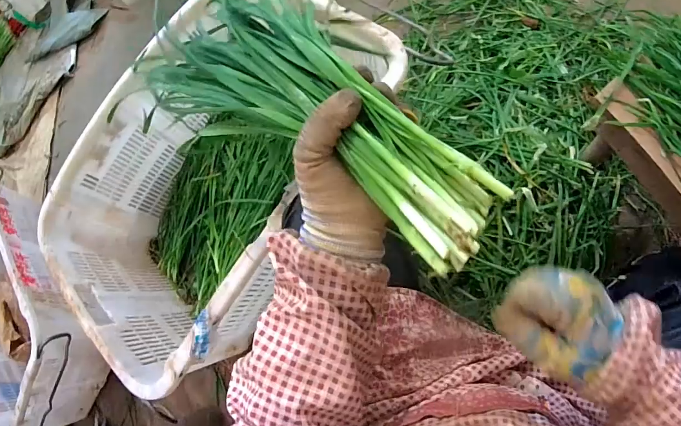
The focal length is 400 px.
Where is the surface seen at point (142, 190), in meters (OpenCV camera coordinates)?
(-0.485, -0.055, 0.877)

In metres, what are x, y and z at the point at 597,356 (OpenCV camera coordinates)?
(0.169, 0.098, 0.212)

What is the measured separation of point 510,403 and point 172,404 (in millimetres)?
906

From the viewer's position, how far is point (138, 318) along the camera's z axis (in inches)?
27.53

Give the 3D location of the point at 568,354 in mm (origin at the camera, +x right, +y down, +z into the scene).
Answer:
(150, 96, 221)

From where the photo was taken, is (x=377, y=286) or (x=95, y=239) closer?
(x=377, y=286)

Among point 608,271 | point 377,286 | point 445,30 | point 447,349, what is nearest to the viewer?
point 377,286

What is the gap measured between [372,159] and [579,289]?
0.17 metres

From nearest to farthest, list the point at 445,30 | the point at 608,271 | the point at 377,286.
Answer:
the point at 377,286
the point at 608,271
the point at 445,30

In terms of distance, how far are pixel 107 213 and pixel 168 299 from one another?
24.6 cm

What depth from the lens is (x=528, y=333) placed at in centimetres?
23.5

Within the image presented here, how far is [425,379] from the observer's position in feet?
1.22

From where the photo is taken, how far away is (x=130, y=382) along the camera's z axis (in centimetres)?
52.7

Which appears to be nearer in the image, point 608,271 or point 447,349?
point 447,349

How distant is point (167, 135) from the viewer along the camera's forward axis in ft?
2.79

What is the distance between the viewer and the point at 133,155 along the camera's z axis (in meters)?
0.81

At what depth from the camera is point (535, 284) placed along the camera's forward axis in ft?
0.79

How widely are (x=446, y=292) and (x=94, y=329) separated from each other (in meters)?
0.62

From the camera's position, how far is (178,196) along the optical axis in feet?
3.11

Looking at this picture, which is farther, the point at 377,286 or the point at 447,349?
the point at 447,349

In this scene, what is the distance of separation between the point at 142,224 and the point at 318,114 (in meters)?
0.82

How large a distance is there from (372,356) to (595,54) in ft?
3.01

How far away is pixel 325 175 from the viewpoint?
27.9 cm
